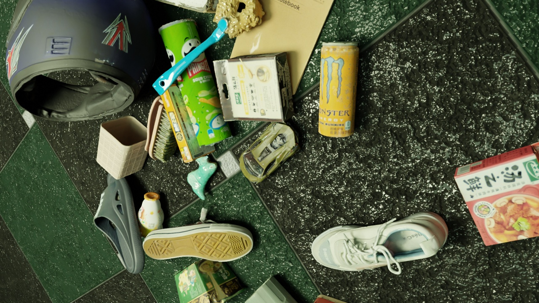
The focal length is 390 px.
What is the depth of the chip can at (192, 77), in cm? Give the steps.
Edge pixels: (175, 20), (217, 142)
Actual span parallel to the image plane ≈ 24.8 cm
Apparent span = √((217 − 175)² + (142 − 20)²) = 129 px
Depth = focal length × actual span ÷ apparent span = 390 × 24.8 ÷ 129 = 75.0 cm
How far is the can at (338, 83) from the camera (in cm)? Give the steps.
Edge pixels: (340, 42), (337, 137)
Actual span parallel to the image plane ≈ 15.1 cm
Apparent span = √((340 − 337)² + (137 − 42)²) = 95 px
Depth = focal length × actual span ÷ apparent span = 390 × 15.1 ÷ 95 = 62.0 cm
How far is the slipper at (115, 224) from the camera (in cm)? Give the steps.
Edge pixels: (108, 174), (129, 272)
Actual span parallel to the image plane ≈ 23.7 cm
Apparent span = √((129 − 108)² + (272 − 174)²) = 100 px
Depth = focal length × actual span ÷ apparent span = 390 × 23.7 ÷ 100 = 92.4 cm
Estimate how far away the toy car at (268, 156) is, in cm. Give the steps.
Edge pixels: (244, 175), (292, 128)
Actual span parallel to the image plane ≈ 12.6 cm
Apparent span = √((292 − 244)² + (175 − 128)²) = 67 px
Depth = focal length × actual span ÷ apparent span = 390 × 12.6 ÷ 67 = 73.3 cm
